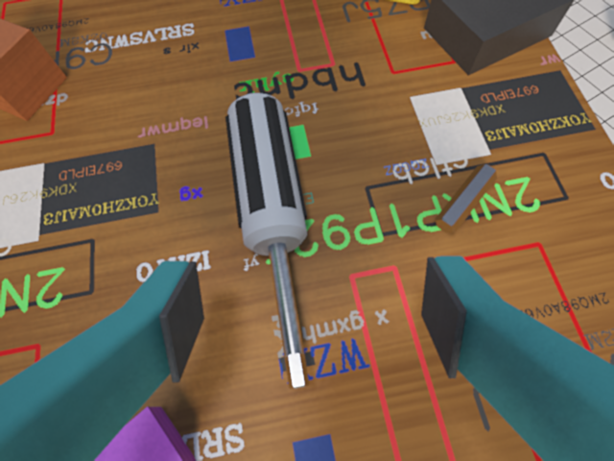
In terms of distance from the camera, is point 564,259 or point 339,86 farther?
point 339,86

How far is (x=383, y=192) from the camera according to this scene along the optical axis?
0.17 m

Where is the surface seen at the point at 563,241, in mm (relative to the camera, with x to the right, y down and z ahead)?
(101, 4, 159)

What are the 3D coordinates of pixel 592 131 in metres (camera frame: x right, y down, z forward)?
(0.127, -0.044, 0.179)

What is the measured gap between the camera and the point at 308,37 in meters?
0.21

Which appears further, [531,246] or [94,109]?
[94,109]

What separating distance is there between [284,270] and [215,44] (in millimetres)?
133

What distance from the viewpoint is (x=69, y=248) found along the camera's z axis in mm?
164

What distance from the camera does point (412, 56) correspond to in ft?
0.65

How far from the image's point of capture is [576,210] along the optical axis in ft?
0.54

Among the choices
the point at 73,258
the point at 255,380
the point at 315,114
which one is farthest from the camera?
the point at 315,114

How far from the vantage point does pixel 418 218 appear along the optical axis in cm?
16.4

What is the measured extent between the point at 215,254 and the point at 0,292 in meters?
0.08

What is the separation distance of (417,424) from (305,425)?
38mm

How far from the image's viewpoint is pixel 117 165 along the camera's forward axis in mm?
179

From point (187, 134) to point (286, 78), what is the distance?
5.5cm

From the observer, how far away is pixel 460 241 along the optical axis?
0.16 meters
